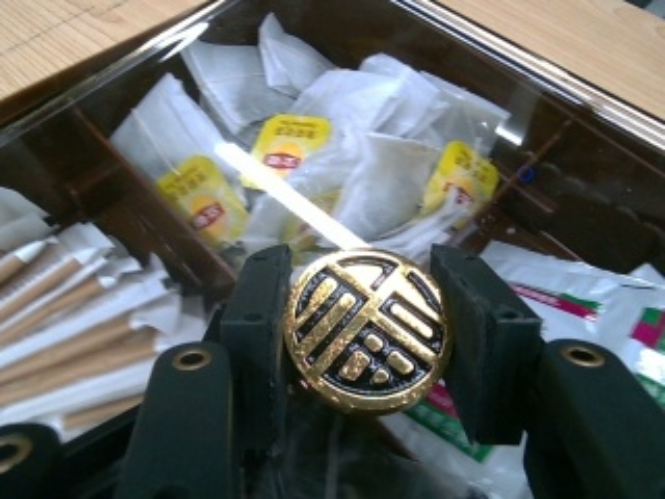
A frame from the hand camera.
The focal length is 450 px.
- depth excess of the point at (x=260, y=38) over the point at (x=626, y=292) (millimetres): 49
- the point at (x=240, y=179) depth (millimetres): 158
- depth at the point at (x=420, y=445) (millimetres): 111
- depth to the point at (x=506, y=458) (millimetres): 112
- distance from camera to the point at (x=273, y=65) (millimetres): 180
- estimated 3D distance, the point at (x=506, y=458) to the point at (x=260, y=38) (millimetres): 174
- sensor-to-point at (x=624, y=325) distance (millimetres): 132
